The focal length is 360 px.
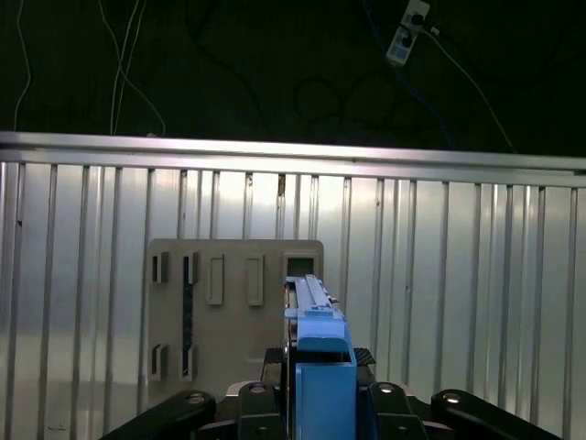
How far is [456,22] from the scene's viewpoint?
128.5 cm

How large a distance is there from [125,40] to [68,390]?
4.154 feet

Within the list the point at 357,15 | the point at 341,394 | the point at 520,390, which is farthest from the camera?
the point at 357,15

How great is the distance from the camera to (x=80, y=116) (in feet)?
4.246

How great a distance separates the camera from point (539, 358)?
0.437 metres

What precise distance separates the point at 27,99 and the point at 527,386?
1.650 m

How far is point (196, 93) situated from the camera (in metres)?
1.290

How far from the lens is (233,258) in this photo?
428 mm

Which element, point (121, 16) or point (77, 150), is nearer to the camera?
point (77, 150)

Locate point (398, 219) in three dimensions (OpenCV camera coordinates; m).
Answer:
(0.131, -0.007, 0.442)

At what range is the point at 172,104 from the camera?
4.235 feet

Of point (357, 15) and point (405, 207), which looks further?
point (357, 15)

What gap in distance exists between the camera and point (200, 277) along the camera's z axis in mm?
428

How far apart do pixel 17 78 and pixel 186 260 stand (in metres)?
1.374

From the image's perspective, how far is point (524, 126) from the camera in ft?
4.223

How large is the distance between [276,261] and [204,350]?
135 millimetres

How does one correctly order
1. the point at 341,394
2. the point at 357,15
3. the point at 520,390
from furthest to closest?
the point at 357,15 > the point at 520,390 > the point at 341,394

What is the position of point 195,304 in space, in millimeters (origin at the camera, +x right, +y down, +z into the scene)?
(-113, 94, 428)

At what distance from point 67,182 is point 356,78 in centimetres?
108.8

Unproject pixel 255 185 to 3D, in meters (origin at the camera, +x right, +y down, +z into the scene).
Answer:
(-0.043, -0.048, 0.441)

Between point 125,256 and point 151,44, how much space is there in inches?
44.90

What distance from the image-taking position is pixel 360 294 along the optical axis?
1.440 feet
